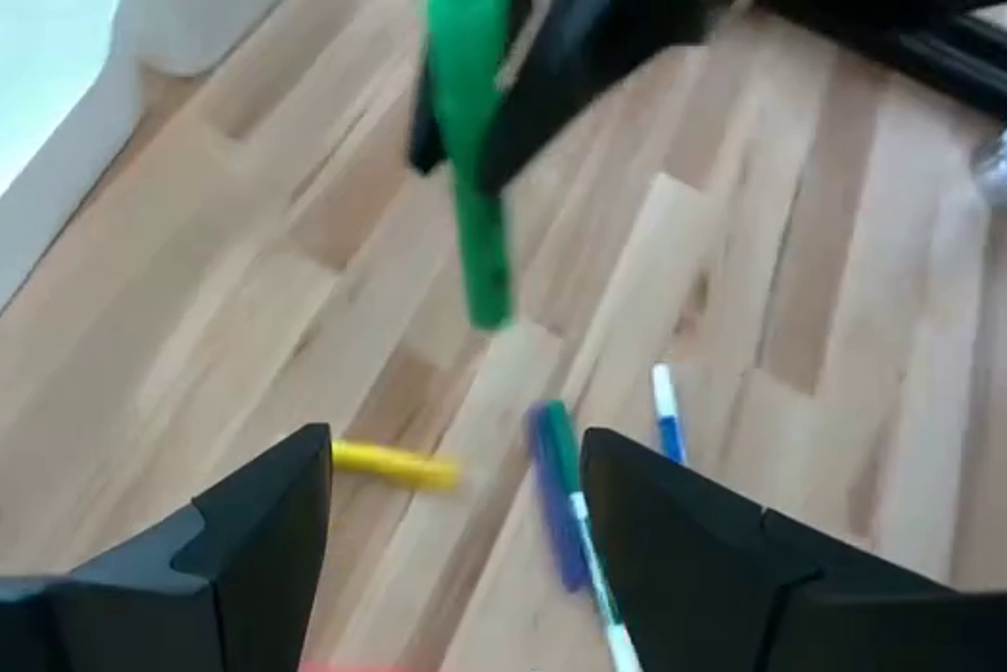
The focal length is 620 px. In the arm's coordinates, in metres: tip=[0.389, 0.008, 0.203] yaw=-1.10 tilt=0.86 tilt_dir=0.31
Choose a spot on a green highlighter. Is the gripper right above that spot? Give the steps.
Green highlighter: pixel (453, 58)
Going straight down, the gripper lands at: (358, 597)
Offset right in the picture ≈ -0.002 m
Offset up in the picture ≈ 0.095 m
Picture right, in the arm's axes = (cos(yaw), sin(yaw)) = (cos(-1.10), sin(-1.10)) = (0.454, -0.891)
Picture up, in the arm's axes = (-sin(yaw), cos(yaw)) = (0.891, 0.454)
Move = offset right × picture right + offset up × picture up = -0.002 × (0.454, -0.891) + 0.095 × (0.891, 0.454) = (0.084, 0.045) m
New position = tip + move = (0.389, 0.008) + (0.084, 0.045) = (0.473, 0.053) m
Length of the move = √(0.084² + 0.045²) = 0.095 m
Lined up (within 0.02 m)? 0.095 ≥ 0.02, so no
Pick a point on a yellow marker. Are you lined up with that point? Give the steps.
Yellow marker: pixel (405, 467)
Going straight down, the gripper lands at: (358, 597)
Offset right in the picture ≈ 0.019 m
Offset up in the picture ≈ 0.057 m
Picture right, in the arm's axes = (cos(yaw), sin(yaw)) = (cos(-1.10), sin(-1.10)) = (0.454, -0.891)
Picture up, in the arm's axes = (-sin(yaw), cos(yaw)) = (0.891, 0.454)
Move = offset right × picture right + offset up × picture up = 0.019 × (0.454, -0.891) + 0.057 × (0.891, 0.454) = (0.059, 0.009) m
New position = tip + move = (0.389, 0.008) + (0.059, 0.009) = (0.448, 0.017) m
Length of the move = √(0.059² + 0.009²) = 0.060 m
Lined up (within 0.02 m)? 0.060 ≥ 0.02, so no
